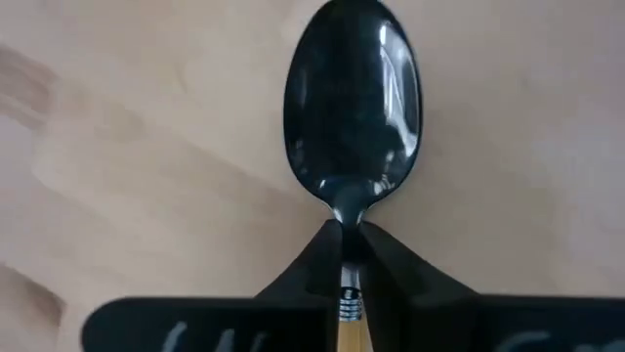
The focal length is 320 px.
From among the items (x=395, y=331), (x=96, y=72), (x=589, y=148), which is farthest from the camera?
(x=96, y=72)

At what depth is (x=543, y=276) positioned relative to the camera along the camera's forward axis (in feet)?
0.329

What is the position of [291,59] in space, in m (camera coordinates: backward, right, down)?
(-0.105, -0.007, -0.040)

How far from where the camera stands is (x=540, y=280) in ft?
0.330

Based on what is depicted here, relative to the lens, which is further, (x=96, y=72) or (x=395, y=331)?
(x=96, y=72)

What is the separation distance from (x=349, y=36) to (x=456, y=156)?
0.050m

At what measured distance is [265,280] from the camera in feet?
0.387

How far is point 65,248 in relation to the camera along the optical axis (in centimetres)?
13.2

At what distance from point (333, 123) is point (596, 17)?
7.9 cm

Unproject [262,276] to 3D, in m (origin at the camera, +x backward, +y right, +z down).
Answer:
(-0.118, -0.019, 0.036)

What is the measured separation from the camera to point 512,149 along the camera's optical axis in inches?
3.81

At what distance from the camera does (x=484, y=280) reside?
0.340ft

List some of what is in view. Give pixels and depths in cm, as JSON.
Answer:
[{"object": "spoon", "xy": [353, 104], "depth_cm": 10.0}]

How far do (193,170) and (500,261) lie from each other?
0.361ft

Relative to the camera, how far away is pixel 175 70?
0.113m

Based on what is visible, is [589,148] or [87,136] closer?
[589,148]

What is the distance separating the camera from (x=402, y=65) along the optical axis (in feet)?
0.312

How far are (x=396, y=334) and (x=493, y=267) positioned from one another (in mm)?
58
